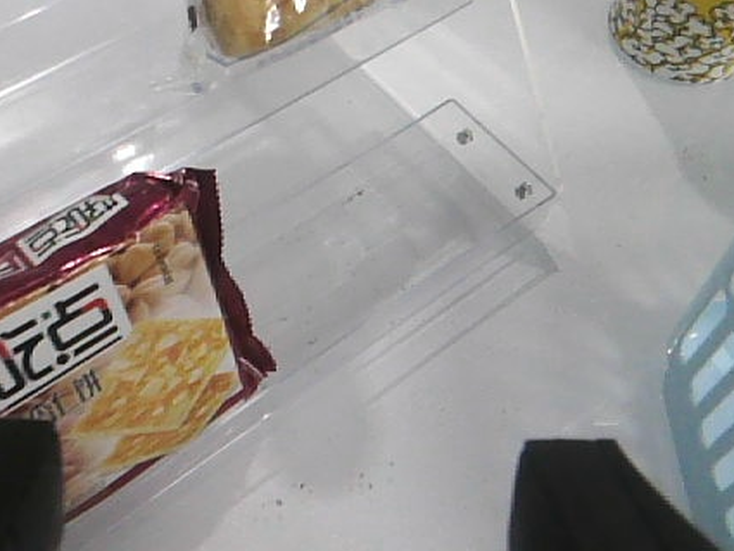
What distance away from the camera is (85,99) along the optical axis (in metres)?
0.467

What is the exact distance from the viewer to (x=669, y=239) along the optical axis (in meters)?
0.464

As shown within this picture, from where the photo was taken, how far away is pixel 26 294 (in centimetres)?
26.7

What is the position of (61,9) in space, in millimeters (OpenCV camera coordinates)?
(-184, -160, 502)

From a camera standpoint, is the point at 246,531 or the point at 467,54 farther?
the point at 467,54

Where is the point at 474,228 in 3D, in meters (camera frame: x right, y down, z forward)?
(0.056, -0.025, 0.455)

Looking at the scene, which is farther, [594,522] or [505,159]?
[505,159]

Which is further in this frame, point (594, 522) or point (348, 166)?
point (348, 166)

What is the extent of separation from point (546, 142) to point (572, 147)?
0.015m

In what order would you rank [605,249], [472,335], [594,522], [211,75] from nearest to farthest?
[594,522] < [211,75] < [472,335] < [605,249]

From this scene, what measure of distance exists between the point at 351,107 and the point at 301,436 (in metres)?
0.202

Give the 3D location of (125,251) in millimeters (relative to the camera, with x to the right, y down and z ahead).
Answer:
(-82, -8, 281)

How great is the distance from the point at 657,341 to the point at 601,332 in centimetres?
2.7

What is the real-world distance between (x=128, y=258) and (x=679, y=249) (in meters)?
0.302

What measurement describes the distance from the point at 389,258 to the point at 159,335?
160mm

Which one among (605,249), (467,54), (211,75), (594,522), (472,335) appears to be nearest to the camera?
(594,522)

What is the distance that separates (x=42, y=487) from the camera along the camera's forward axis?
0.097 m

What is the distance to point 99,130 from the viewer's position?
458mm

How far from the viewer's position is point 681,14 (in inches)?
19.01

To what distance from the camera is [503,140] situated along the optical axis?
1.603 ft

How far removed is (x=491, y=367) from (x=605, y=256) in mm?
93

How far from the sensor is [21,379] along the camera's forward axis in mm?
277

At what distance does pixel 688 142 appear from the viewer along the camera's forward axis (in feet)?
1.642
